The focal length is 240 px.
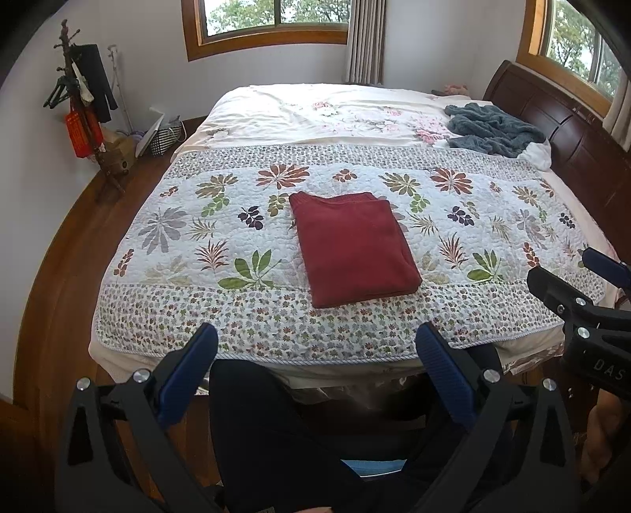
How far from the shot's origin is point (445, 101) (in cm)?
124.9

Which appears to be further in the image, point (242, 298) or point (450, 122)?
point (450, 122)

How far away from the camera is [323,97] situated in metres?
1.20

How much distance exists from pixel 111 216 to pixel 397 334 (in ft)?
7.03

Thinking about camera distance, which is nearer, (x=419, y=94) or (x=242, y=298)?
(x=242, y=298)

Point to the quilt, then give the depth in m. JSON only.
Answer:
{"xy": [189, 252], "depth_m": 0.514}

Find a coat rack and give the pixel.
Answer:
[79, 106]

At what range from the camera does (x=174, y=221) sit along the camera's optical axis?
1.906 feet

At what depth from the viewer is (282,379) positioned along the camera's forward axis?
0.44 meters

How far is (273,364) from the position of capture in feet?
1.28

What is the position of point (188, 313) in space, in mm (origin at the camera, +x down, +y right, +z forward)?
(105, -252, 418)

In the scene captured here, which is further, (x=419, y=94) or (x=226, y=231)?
(x=419, y=94)

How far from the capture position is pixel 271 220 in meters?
0.58

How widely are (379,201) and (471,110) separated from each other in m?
1.11

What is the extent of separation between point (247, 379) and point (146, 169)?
2.31 metres

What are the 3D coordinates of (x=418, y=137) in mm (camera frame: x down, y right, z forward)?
(-548, 453, 920)

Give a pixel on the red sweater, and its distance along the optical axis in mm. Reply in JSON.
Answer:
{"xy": [355, 248], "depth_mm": 488}

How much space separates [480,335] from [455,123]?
3.757 ft

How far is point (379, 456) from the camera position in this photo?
1.038 ft

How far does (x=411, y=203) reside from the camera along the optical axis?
64.5 cm
